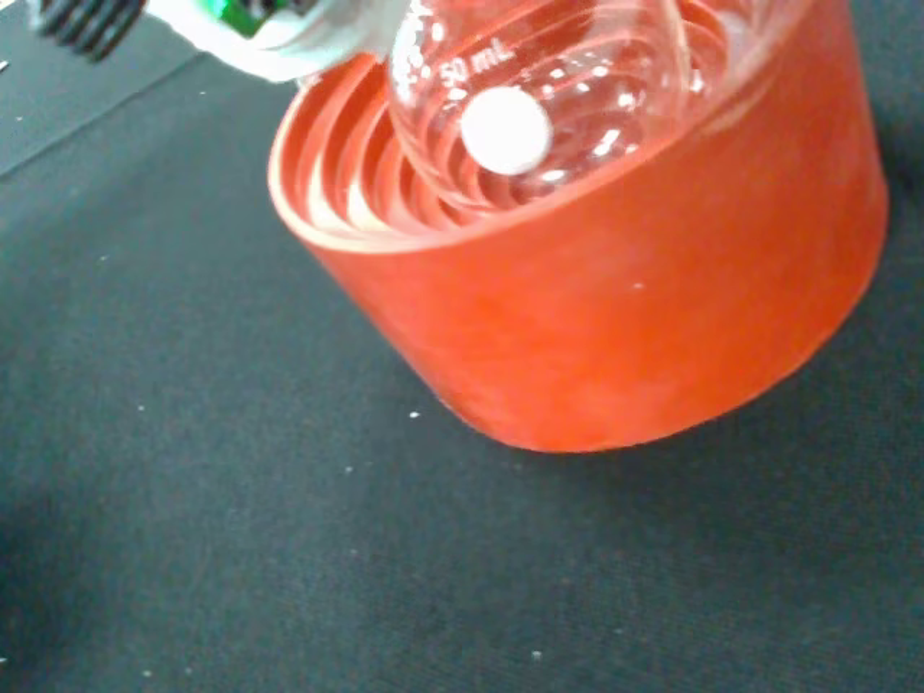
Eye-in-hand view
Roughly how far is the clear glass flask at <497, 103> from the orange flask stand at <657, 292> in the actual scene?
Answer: 1.5 inches
